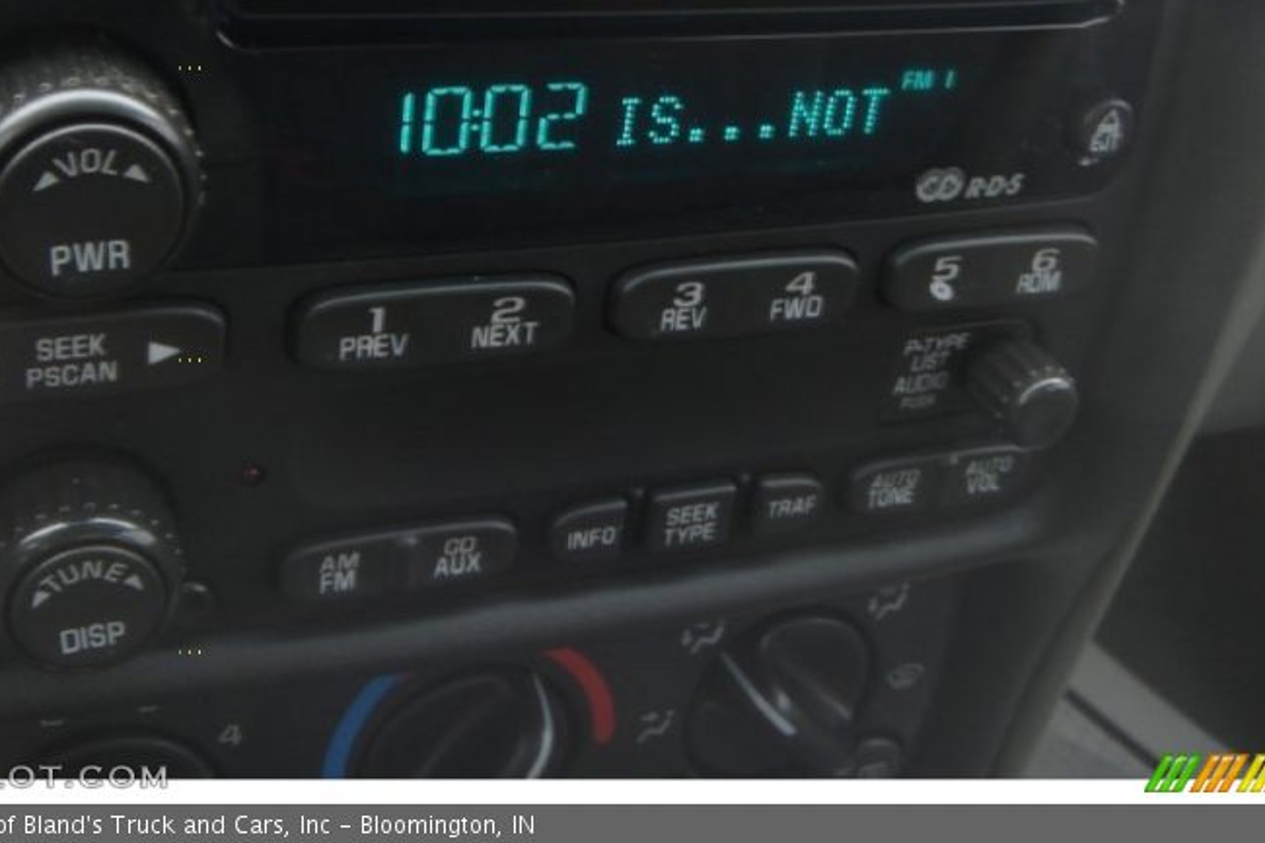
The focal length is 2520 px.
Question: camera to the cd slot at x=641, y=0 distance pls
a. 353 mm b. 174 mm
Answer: a. 353 mm

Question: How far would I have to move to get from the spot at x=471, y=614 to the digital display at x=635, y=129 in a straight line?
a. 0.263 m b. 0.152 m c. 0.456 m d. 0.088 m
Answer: d. 0.088 m

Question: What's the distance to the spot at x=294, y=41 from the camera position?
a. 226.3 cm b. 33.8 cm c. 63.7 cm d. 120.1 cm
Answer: b. 33.8 cm

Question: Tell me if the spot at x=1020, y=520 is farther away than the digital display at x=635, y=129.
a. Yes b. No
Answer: a. Yes

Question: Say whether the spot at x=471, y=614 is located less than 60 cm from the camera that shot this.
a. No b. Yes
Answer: b. Yes

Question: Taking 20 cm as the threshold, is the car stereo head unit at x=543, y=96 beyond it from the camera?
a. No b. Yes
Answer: b. Yes

